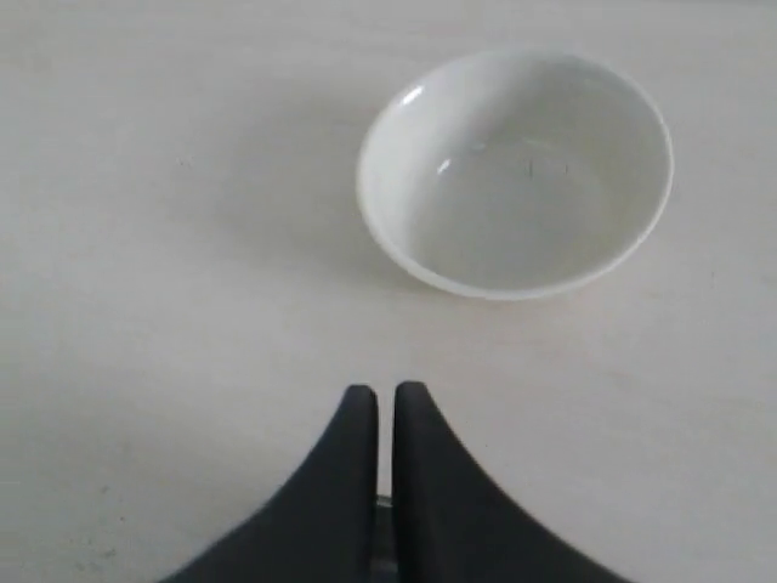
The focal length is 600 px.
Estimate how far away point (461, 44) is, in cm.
37.2
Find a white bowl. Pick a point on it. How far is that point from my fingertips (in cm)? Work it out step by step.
Where the fingertips would meet: at (384, 425), depth: about 12.0 cm
White bowl: at (516, 169), depth: about 31.5 cm
Forward = object depth - fingertip depth = 31.5 - 12.0 = 19.5 cm
Right of the fingertips: about 6.9 cm
Down from the fingertips: about -8.3 cm
Distance = sqrt(forward^2 + right^2 + down^2) = sqrt(19.5^2 + 6.9^2 + (-8.3)^2) = 22.3 cm
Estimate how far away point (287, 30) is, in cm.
41.3
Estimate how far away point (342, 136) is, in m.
0.352
